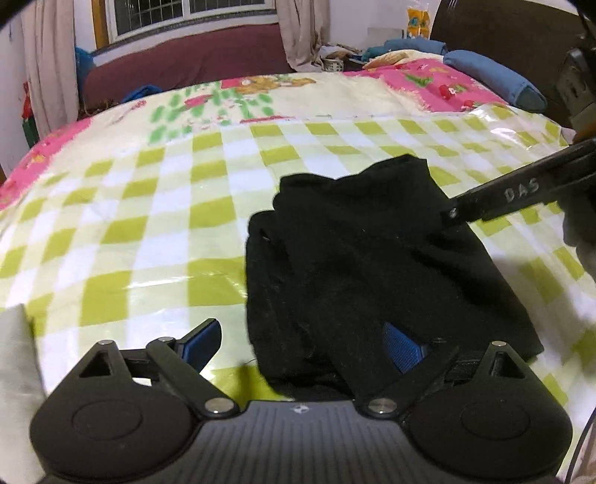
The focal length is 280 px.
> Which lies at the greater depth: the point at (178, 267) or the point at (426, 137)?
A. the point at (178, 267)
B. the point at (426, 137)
B
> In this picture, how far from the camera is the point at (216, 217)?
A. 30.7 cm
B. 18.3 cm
A
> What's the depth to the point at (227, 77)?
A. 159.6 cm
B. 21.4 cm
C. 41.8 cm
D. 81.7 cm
A
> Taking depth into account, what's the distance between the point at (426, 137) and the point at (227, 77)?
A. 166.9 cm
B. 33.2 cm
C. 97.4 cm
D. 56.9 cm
A
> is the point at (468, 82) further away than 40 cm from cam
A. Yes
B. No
A
